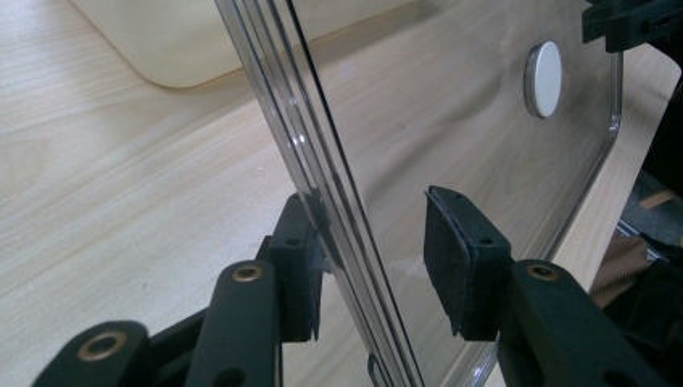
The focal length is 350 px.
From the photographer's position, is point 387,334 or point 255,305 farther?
point 387,334

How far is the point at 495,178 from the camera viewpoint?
243 millimetres

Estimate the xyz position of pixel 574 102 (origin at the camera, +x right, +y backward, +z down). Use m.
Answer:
(0.190, -0.284, -0.075)

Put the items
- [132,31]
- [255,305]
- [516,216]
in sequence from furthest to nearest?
[516,216] > [132,31] > [255,305]

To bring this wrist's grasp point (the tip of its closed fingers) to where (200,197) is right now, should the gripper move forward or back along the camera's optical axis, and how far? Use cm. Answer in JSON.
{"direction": "forward", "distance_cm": 6.4}

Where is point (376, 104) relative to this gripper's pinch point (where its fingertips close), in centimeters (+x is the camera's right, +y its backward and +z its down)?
(1.4, -13.0, -7.0)

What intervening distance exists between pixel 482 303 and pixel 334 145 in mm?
49

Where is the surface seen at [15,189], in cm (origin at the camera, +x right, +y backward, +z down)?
(-14.8, -15.7, -0.2)

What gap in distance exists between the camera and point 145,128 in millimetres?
190

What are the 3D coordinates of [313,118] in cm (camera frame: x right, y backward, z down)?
(-0.6, -7.8, -1.7)

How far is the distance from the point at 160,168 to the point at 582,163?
30.4 cm

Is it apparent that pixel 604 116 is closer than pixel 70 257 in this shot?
No

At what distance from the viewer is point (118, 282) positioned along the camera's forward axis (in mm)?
148

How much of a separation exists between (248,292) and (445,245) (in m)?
0.05

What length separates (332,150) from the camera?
8.1cm

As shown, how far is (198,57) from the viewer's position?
7.54 inches

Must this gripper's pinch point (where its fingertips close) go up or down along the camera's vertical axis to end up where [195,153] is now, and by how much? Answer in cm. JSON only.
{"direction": "up", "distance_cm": 2.9}

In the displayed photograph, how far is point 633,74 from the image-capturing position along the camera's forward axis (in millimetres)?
366

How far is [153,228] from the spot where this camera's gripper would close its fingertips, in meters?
0.11

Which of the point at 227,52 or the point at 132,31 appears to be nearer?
the point at 132,31

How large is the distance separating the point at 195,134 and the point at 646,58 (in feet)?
1.59

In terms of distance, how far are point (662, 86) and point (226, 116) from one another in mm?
443

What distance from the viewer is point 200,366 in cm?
5.0

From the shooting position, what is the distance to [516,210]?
0.782 feet

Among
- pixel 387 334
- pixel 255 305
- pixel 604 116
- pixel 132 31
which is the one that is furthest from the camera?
pixel 604 116

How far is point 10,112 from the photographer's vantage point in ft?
0.58

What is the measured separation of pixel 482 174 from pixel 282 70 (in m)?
0.20
